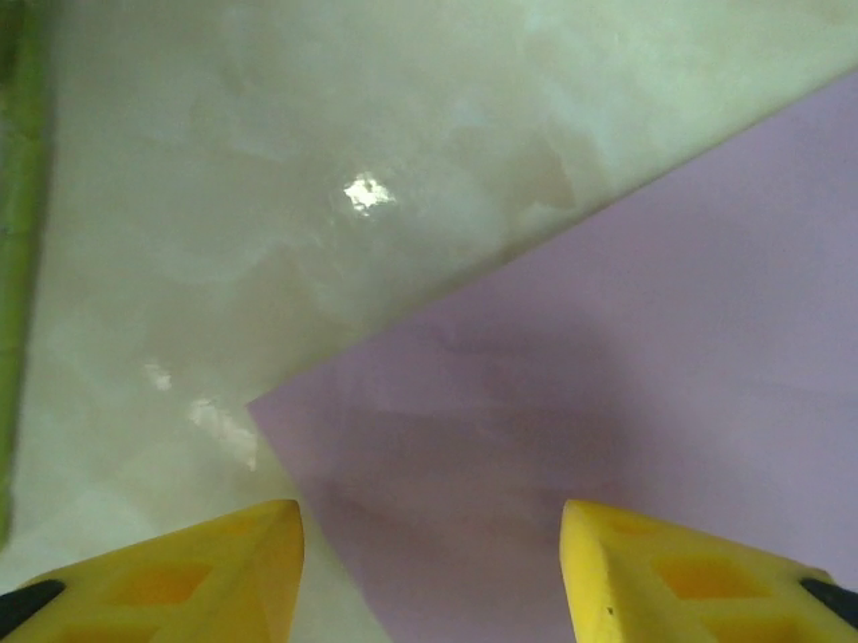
Does the ray from the fingers go within 20mm of the paper @ (644, 348)? Yes or no?
No

How far away along the pointing direction is the paper @ (644, 348) from the gripper fingertips (millimeters)? Tell me briefly.
Close to 16mm.

